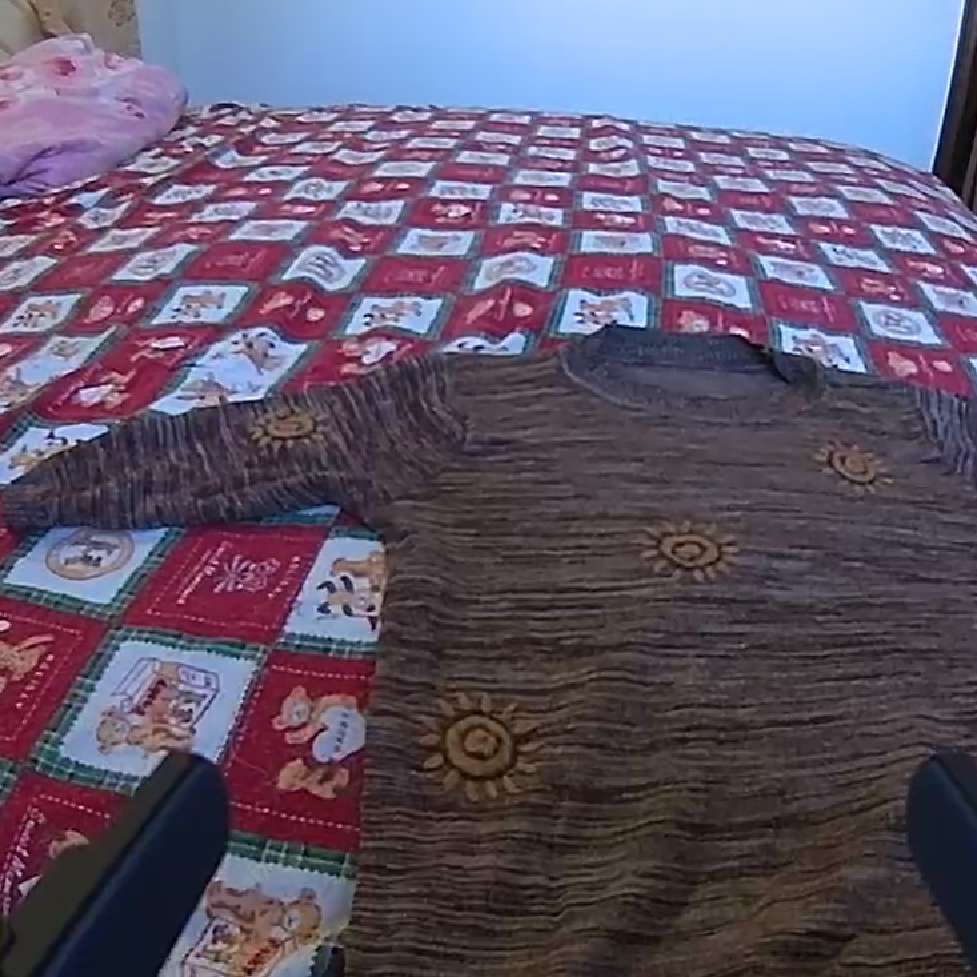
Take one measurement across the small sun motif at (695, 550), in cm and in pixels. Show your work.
True size ≈ 5.1 cm
Opposite edges: (643, 547), (736, 553)
Apparent size = √((736 − 643)² + (553 − 547)²) = 93 px
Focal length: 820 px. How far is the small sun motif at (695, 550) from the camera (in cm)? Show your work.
Distance = focal length × true size / apparent size = 820 × 5.1 / 93 = 45.0 cm
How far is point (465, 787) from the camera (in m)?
0.32
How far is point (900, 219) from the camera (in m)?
1.02
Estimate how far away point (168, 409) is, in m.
0.52
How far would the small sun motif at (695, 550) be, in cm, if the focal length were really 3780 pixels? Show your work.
Distance = focal length × true size / apparent size = 3780 × 5.1 / 93 = 207.3 cm
